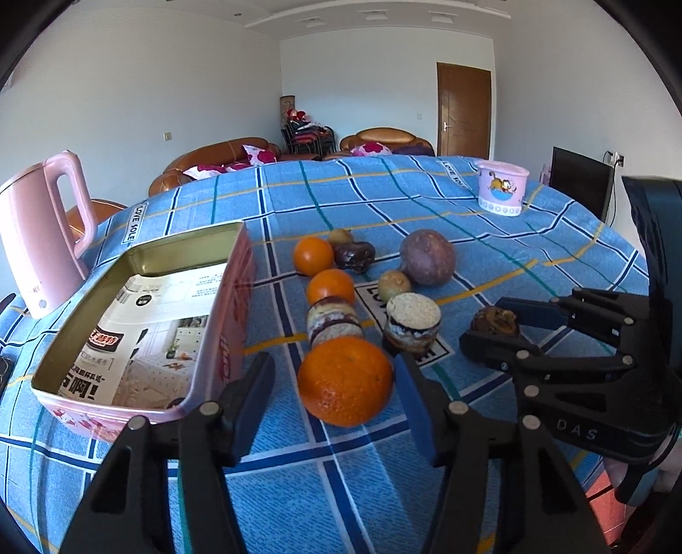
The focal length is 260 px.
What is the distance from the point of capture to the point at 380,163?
1.453 feet

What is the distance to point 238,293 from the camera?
0.17 meters

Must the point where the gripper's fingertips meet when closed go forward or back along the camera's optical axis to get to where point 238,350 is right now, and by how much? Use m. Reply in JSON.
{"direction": "forward", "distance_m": 0.020}

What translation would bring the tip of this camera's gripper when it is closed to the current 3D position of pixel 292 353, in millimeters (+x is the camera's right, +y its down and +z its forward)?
(-25, 4, 27)

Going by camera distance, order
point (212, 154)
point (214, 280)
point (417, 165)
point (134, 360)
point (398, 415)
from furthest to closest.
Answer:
point (212, 154) > point (417, 165) > point (214, 280) > point (134, 360) > point (398, 415)

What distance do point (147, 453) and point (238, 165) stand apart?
2.82m

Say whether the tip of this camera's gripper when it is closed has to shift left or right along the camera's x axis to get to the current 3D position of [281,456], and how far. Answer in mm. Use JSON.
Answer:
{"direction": "left", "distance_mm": 24}

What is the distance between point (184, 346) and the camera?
6.50 inches

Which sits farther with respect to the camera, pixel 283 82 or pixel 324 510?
pixel 283 82

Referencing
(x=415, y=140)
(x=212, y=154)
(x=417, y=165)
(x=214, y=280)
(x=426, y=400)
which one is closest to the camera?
(x=426, y=400)

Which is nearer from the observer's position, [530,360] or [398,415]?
[530,360]

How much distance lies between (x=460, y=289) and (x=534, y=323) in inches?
2.93

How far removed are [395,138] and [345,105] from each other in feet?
3.44

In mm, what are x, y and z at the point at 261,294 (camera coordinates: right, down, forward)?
(-60, 3, 213)

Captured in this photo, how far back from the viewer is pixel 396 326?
14.1 cm

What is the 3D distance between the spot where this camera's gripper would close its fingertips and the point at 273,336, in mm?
57

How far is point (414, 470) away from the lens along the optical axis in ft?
0.31

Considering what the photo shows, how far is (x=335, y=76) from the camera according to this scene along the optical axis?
311.8cm

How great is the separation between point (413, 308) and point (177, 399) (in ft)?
0.51

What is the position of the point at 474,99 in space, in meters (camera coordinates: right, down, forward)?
(2.191, -2.975, 2.767)

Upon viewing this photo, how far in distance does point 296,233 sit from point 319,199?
101 millimetres

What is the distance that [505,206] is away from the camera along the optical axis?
0.35 meters

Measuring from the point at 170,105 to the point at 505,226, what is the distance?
9.935ft

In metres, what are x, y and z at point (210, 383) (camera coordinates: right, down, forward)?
(-0.053, 0.040, 0.099)

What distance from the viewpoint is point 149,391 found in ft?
0.43

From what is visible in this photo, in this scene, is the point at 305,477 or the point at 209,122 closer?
the point at 305,477

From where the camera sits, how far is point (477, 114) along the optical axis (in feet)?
9.54
